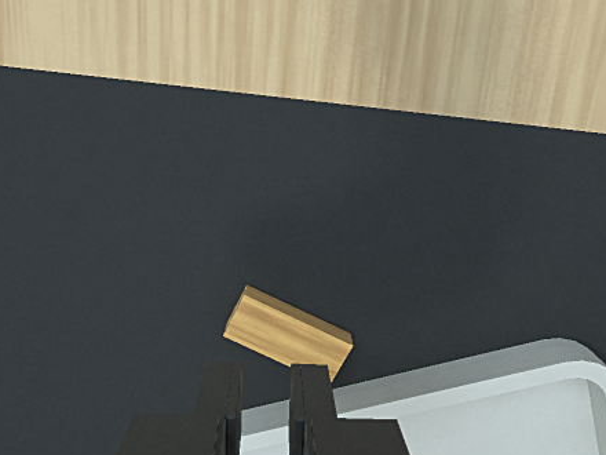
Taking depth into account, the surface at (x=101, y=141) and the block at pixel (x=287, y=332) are 0.109 meters apart.
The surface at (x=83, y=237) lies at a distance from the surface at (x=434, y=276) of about 0.149 meters.
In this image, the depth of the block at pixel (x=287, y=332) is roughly 0.223 meters.
